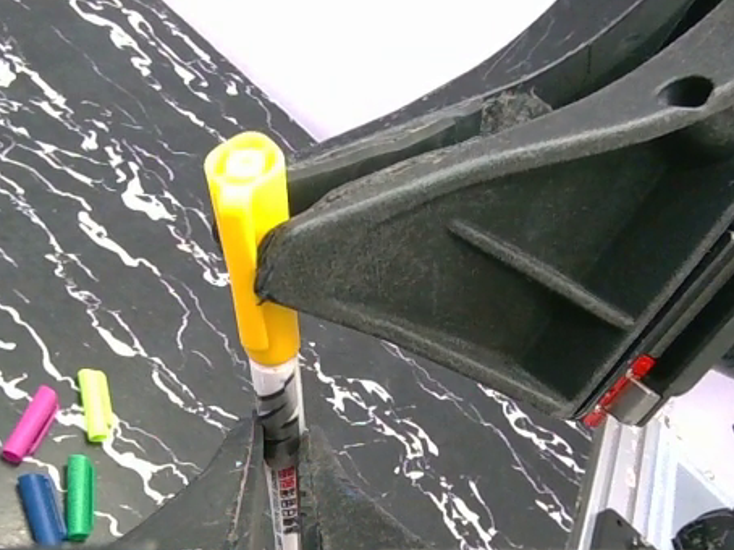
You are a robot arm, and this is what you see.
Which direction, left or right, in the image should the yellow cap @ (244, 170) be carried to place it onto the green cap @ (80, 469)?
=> Left.
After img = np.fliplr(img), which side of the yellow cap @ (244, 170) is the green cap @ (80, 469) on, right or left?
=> Right.
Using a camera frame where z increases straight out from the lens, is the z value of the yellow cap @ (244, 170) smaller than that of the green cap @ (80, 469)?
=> Yes.
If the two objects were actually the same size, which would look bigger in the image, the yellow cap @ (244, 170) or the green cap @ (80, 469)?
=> The yellow cap.
